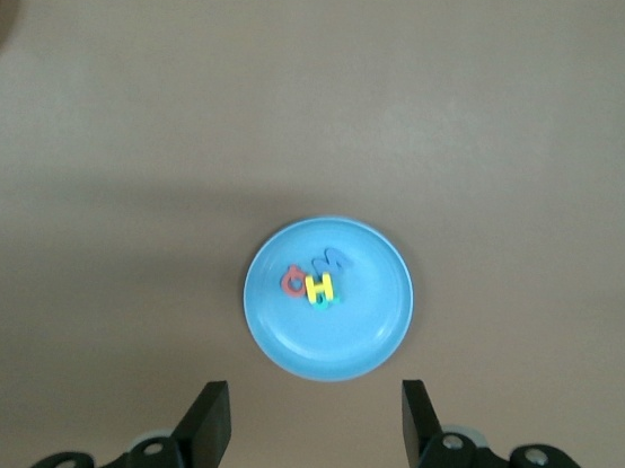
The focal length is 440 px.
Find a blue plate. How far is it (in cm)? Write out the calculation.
Pixel: (327, 289)
Opposite edges: (244, 298), (412, 298)
Apparent size = 412 - 244 = 168 px
Physical size ≈ 19.4 cm
Distance = focal length · physical size / apparent size = 440 · 19.4 / 168 = 50.8 cm
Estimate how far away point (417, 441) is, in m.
0.120
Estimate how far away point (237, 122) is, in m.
0.493
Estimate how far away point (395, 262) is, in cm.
50.5
